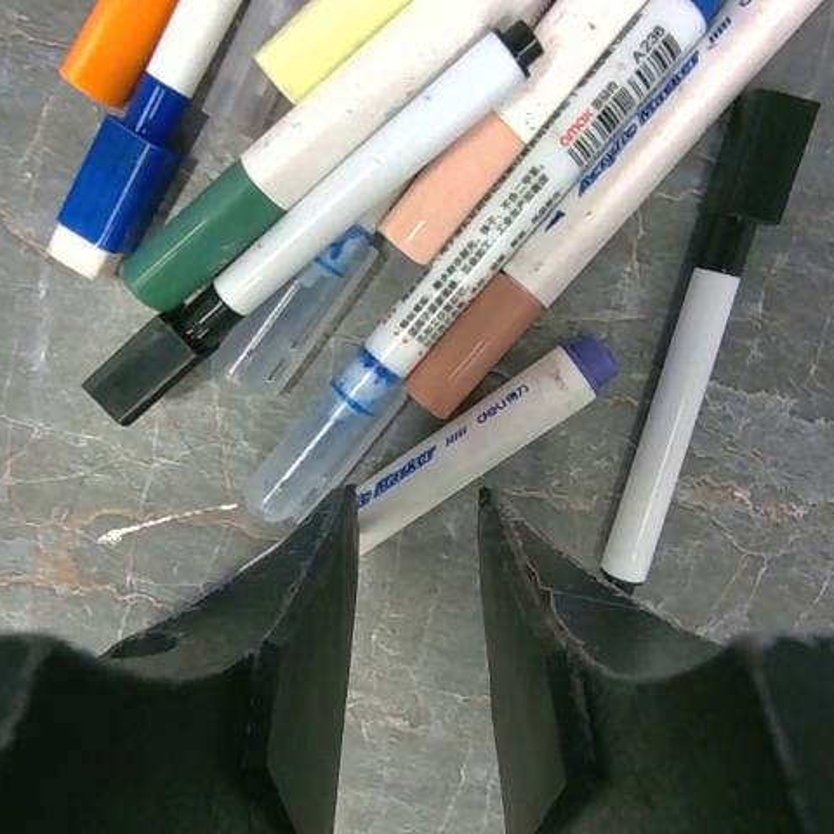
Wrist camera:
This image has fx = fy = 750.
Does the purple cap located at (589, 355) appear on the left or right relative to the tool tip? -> Right.
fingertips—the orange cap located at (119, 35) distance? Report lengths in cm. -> 10.4 cm.
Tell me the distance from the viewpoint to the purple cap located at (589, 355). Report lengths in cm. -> 15.3 cm.
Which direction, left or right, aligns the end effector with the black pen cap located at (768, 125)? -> Right.
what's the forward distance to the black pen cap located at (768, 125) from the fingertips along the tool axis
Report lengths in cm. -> 4.6 cm.
